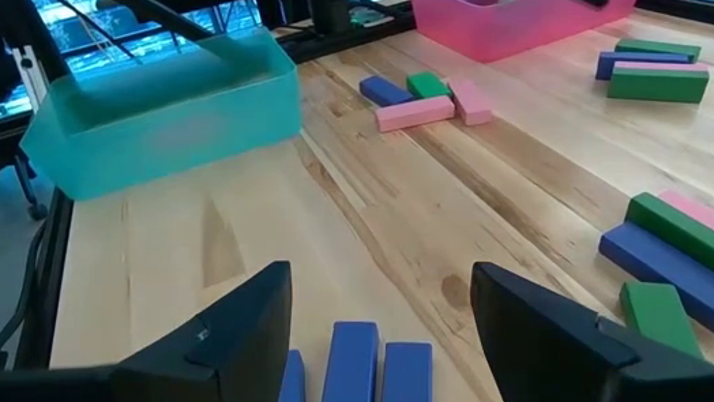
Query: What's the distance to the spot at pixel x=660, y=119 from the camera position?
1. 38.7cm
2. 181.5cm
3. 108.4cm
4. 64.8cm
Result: 1
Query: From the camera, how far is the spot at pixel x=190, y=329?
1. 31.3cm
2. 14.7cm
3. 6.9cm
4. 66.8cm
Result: 3
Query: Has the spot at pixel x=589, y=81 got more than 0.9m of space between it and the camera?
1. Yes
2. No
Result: 2
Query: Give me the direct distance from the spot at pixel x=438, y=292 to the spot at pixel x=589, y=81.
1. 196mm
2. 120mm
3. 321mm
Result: 3
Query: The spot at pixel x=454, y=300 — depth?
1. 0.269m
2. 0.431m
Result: 1
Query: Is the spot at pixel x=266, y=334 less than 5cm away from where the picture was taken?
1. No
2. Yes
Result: 1
